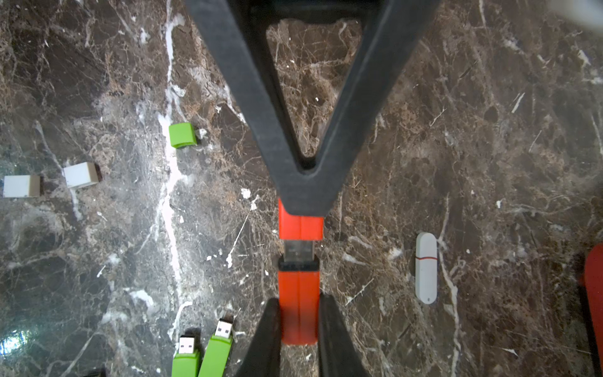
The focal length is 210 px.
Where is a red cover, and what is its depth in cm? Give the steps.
Pixel: (300, 225)
Edges: (278, 219), (324, 220)
Span in pixels = sqrt((324 - 278)**2 + (220 - 219)**2) = 46 px
True span ~ 1.7 cm
Distance = focal length * true span / span in pixels = 210 * 1.7 / 46 = 7.8 cm
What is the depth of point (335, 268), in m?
0.194
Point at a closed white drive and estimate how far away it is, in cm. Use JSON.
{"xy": [426, 267], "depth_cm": 19.5}
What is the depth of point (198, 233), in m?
0.182
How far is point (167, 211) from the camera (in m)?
0.181
